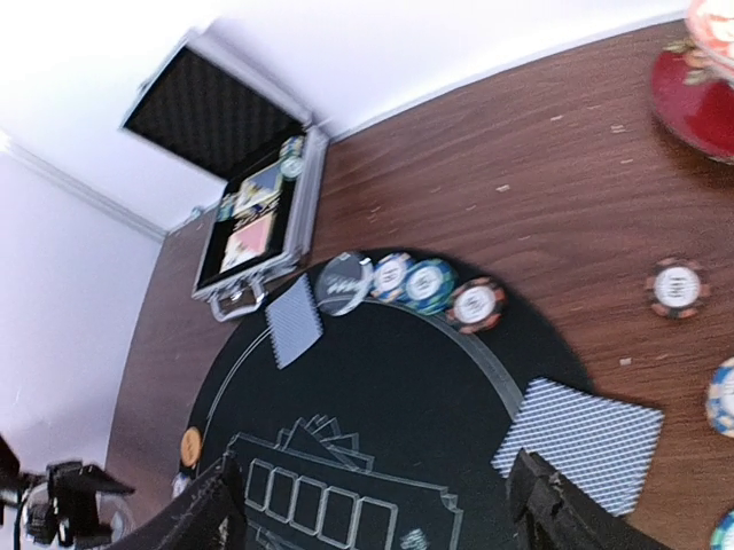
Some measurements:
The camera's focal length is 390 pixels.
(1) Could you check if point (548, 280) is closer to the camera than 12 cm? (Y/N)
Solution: N
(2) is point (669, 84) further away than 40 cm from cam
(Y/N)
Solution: N
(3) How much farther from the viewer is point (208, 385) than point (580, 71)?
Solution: about 14.7 cm
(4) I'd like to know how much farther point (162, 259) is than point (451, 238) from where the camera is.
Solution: about 44.8 cm
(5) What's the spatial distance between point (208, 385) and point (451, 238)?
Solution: about 34.9 cm
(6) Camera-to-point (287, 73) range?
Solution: about 43.9 cm
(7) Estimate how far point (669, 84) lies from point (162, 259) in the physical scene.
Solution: about 89.4 cm
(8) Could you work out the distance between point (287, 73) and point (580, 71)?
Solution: about 34.1 cm
